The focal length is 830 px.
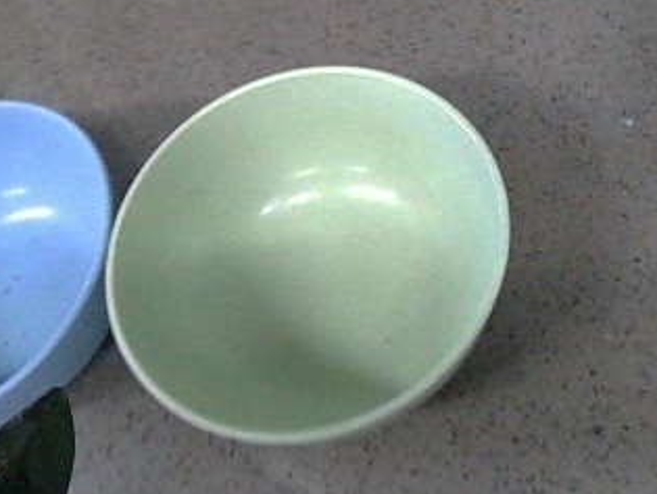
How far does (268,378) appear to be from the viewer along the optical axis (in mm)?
296

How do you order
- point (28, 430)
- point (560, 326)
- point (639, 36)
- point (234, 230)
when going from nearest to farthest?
point (28, 430), point (560, 326), point (234, 230), point (639, 36)

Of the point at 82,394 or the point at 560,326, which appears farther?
the point at 82,394

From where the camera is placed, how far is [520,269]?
0.988 feet

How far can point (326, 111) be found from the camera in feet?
0.981

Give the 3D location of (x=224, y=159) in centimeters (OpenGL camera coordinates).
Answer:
(-3.8, 3.2, -30.2)

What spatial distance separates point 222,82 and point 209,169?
0.294 feet

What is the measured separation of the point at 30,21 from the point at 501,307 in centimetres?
28.9

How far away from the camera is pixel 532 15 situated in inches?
13.91

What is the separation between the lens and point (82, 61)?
0.405 metres

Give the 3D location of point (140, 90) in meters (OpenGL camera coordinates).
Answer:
(-0.088, 0.073, -0.386)

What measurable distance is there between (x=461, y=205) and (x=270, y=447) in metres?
0.107

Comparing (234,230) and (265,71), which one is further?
(265,71)

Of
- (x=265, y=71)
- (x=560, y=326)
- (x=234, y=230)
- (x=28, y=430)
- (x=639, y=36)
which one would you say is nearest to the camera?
(x=28, y=430)

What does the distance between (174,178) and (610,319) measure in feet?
0.520

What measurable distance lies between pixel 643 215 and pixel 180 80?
0.693 ft

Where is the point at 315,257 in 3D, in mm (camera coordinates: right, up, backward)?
(-5, -4, -319)

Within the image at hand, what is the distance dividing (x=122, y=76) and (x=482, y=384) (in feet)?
0.739

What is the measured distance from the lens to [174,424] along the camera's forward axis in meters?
0.305

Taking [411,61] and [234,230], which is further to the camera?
[411,61]

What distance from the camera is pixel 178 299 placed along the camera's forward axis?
29.0cm

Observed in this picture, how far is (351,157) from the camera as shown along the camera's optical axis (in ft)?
1.021

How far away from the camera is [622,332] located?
0.282m
